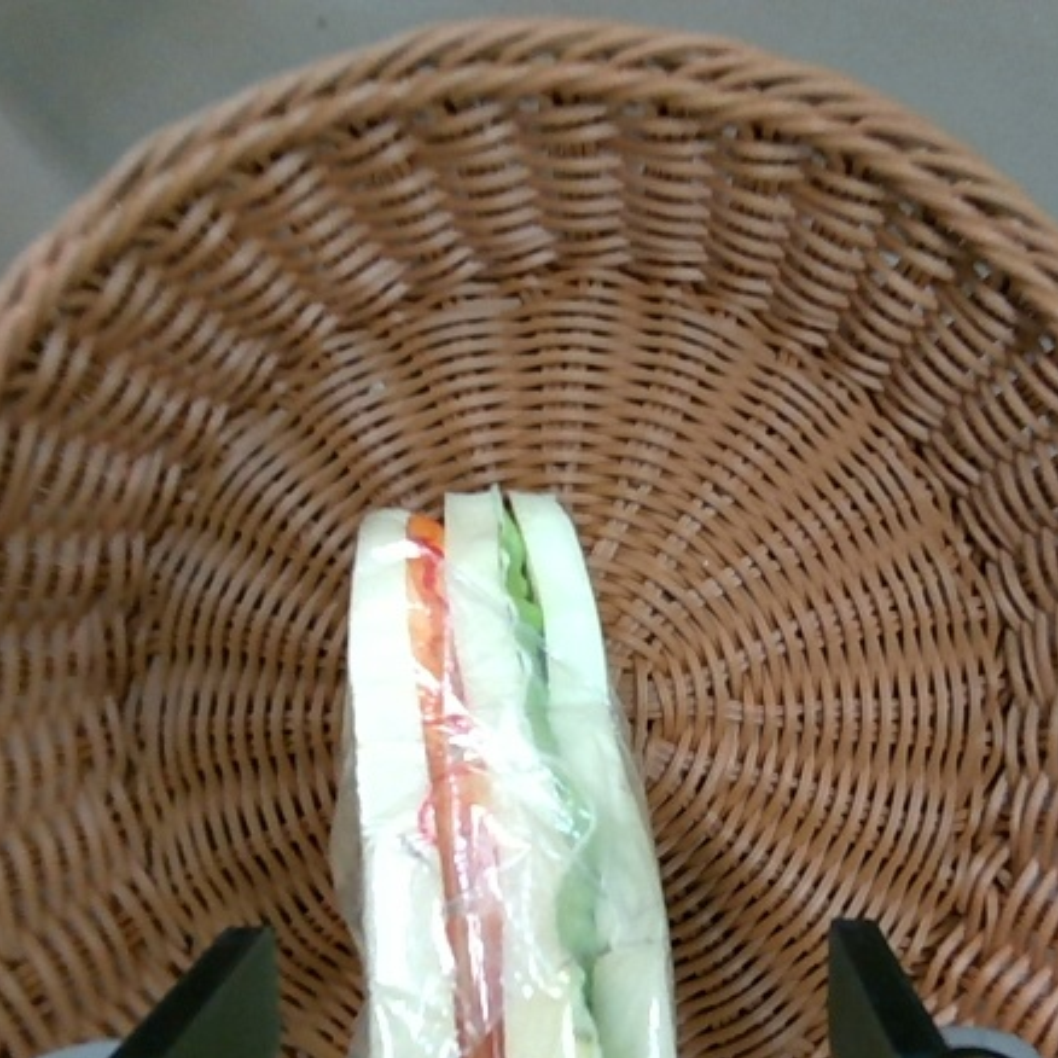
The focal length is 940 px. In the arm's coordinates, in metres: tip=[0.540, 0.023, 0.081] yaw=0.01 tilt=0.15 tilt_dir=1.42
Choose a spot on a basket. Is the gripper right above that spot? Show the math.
Basket: at (880, 469)
Spot straight below the gripper: (546, 893)
Offset right in the image ≈ 0.082 m
Offset up in the image ≈ 0.082 m
Image right, in the arm's axes = (cos(yaw), sin(yaw)) = (cos(0.01), sin(0.01)) = (1.000, 0.010)
Image up, in the arm's axes = (-sin(yaw), cos(yaw)) = (-0.010, 1.000)
Move = offset right × image right + offset up × image up = 0.082 × (1.000, 0.010) + 0.082 × (-0.010, 1.000) = (0.081, 0.083) m
Target = tip + move = (0.540, 0.023) + (0.081, 0.083) = (0.621, 0.106) m
Length of the move = √(0.081² + 0.083²) = 0.116 m
Lined up (within 0.02 m)? 0.116 ≥ 0.02, so no
